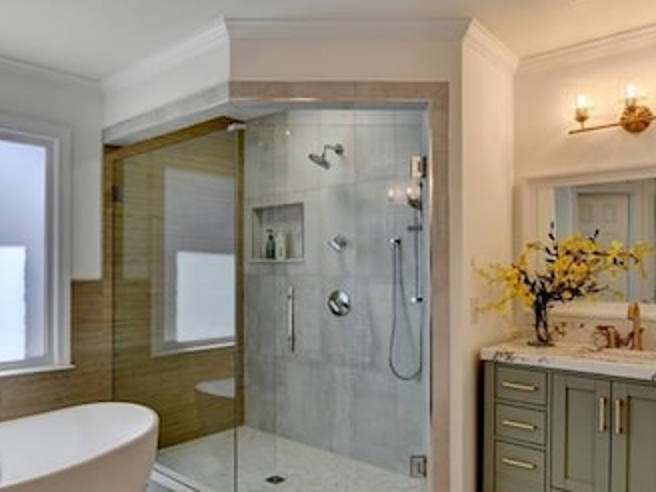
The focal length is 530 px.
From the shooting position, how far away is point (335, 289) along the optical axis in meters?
3.56

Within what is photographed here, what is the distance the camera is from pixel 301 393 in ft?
11.7

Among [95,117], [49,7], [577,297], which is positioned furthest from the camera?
[95,117]

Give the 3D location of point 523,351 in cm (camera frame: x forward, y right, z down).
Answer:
(263, 93, 52)

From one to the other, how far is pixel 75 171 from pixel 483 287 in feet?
8.40

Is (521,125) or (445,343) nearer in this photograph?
(445,343)

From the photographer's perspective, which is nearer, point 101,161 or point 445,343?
point 445,343

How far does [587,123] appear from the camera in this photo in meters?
3.00

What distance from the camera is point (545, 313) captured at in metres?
2.87

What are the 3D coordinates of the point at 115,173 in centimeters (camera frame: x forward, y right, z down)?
(348, -143, -48)

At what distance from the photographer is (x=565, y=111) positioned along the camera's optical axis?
3.08 metres

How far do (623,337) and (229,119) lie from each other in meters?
2.42

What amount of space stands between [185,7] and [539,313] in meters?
2.32

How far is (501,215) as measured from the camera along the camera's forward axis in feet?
9.95

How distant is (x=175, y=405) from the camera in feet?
11.0

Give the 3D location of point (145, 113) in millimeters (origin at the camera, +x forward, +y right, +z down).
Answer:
(3172, -1111, -789)

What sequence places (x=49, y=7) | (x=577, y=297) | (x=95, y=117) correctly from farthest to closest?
(x=95, y=117), (x=577, y=297), (x=49, y=7)

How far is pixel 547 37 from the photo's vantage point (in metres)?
2.89

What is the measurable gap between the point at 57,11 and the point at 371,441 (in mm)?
2930

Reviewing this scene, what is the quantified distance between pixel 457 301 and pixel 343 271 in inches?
41.4

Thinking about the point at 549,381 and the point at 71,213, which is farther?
the point at 71,213

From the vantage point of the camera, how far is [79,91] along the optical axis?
10.9ft

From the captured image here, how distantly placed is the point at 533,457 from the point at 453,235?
111cm
